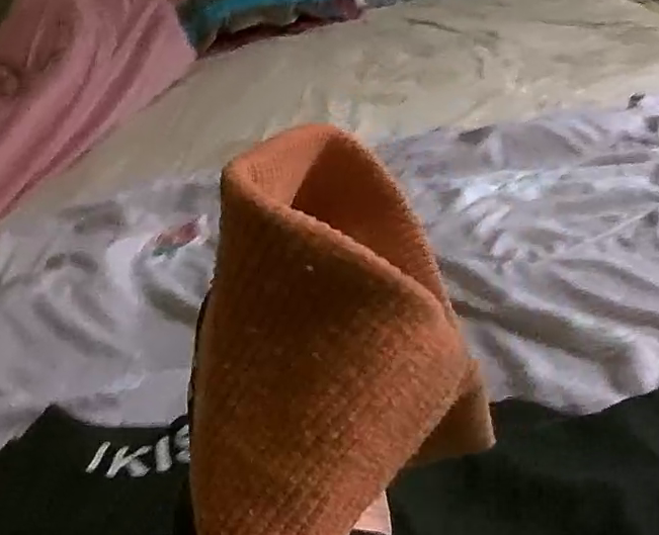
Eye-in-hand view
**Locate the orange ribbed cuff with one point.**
315,368

